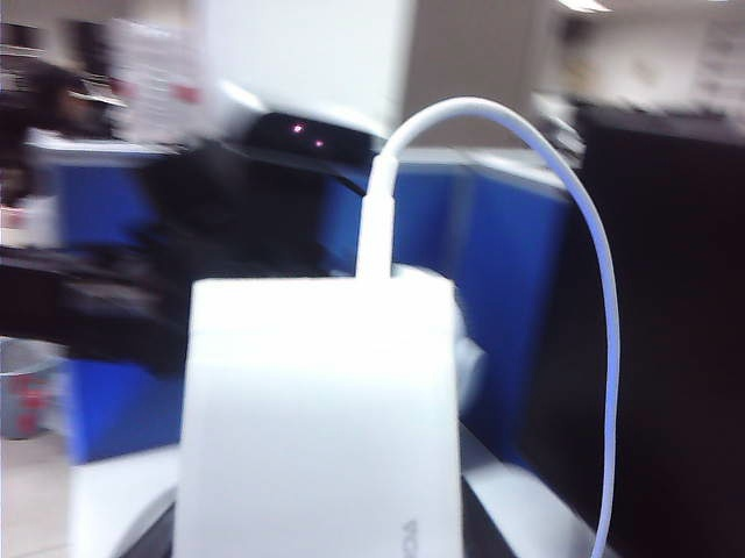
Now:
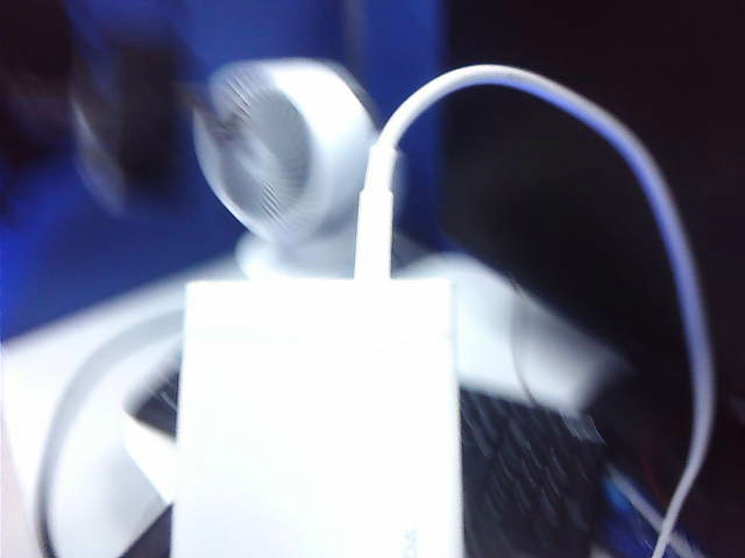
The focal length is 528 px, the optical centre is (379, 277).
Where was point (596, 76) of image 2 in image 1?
[681, 366]
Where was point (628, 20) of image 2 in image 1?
[712, 333]
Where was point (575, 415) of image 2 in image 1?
out of view
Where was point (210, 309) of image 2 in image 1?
moved
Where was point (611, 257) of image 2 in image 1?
[685, 524]
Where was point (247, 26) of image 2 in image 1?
hidden
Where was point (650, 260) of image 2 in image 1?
[721, 538]
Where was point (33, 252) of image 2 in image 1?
[143, 385]
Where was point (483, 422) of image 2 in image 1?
out of view
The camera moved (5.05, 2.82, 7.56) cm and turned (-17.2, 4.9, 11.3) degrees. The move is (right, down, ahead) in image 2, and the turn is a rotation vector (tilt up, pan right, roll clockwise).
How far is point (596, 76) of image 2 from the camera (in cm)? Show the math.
Same point in image 1: (681, 366)
Lens distortion: small
Corrected for the turn = (681, 366) rotated by (17.2, -4.9, -11.3) degrees = (622, 152)
Disparity in y = 152 - 76 = 76 px
Pixels from centre = 152 - 277 = -125 px
Depth = (focal length * move down - pixels from centre * move ahead) / disparity = (528 * 2.82 - (-125) * 7.56) / 76 = (1488.96 - (-945)) / 76 = 2433.96 / 76 = 32.0 cm
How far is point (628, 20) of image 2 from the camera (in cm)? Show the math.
Same point in image 1: (712, 333)
Lens distortion: small
Corrected for the turn = (712, 333) rotated by (17.2, -4.9, -11.3) degrees = (650, 113)
Disparity in y = 113 - 20 = 93 px
Pixels from centre = 113 - 277 = -164 px
Depth = (focal length * move down - pixels from centre * move ahead) / disparity = (528 * 2.82 - (-164) * 7.56) / 93 = (1488.96 - (-1239.84)) / 93 = 2728.8 / 93 = 29.3 cm
